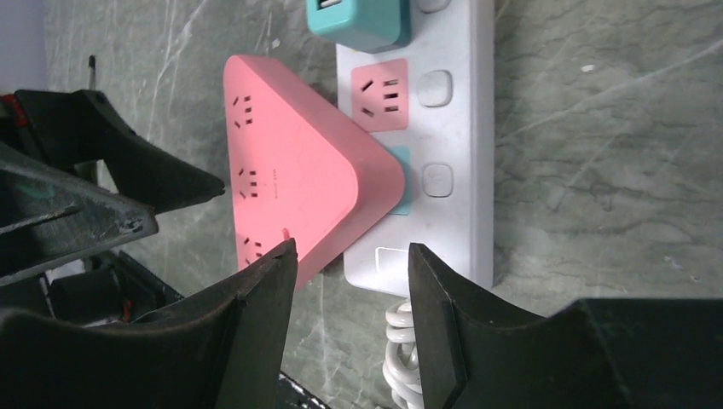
### By how much, and which way, is the socket at <317, 178> off to the side of the gripper? In cm, please. Just the number. Use signs: + is right.
-1.8

### Sideways, where's the plug compared to the fingertips? In cm, please. Just the number. Count right as positive.
+0.4

### How much approach distance remains between the fingertips and the plug? In cm, please. Just the number.
6.2

### From where this photo was taken, how far away is the socket at <317, 178>? In cm, please. Just the number.
17.3

